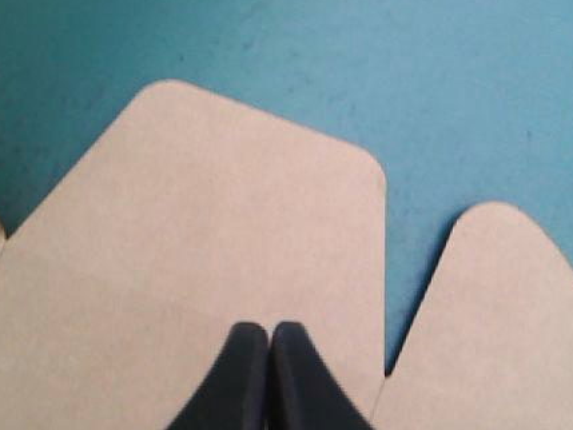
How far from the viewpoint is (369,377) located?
0.31 m

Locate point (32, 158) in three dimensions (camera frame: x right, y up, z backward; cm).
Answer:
(-12.0, 2.7, -30.8)

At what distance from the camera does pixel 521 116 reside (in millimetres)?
324

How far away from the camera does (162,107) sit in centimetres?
31.3

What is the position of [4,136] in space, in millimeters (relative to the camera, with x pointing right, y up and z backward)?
(-134, 37, -308)

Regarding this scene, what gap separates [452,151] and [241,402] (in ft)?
0.83

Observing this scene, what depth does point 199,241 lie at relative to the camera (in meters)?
0.31

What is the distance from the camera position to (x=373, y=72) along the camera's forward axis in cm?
32.2

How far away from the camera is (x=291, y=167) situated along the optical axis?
31.5 centimetres

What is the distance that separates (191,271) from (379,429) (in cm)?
11.3

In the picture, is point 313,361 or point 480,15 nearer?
point 313,361

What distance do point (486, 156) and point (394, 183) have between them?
46 mm

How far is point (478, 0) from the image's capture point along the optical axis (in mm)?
328

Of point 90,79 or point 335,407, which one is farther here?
point 90,79

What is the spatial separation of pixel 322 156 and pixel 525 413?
150 mm

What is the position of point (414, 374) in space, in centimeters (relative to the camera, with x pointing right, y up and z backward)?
(5.9, -7.4, -31.1)

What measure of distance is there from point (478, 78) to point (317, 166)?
90 millimetres

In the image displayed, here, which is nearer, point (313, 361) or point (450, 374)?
point (313, 361)

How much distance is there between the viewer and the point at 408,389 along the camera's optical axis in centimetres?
31.0

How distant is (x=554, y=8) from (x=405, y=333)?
175 millimetres

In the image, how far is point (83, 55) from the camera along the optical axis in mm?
313
